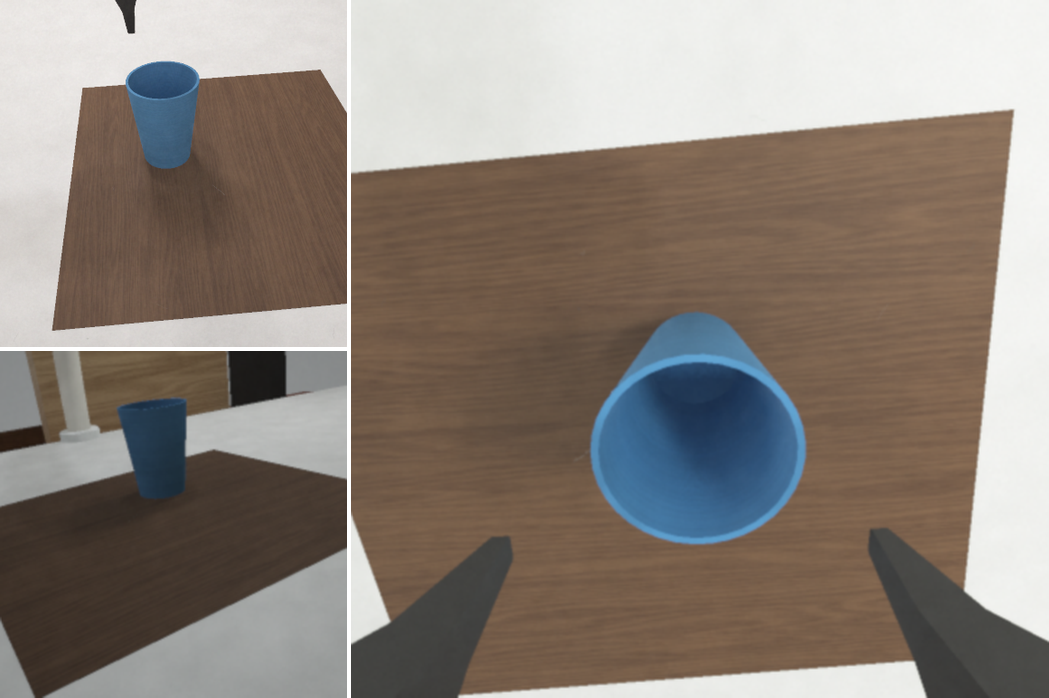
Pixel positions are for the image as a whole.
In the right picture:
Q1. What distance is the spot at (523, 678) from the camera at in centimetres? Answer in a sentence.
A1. In this image, the depth of the spot at (523, 678) is roughly 38.5 cm.

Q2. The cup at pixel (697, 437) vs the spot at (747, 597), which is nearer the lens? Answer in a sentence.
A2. When the cup at pixel (697, 437) and the spot at (747, 597) are compared by distance to the camera, the closer is the cup at pixel (697, 437).

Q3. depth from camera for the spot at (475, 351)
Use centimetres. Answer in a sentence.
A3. The spot at (475, 351) is at a depth of 30.0 cm.

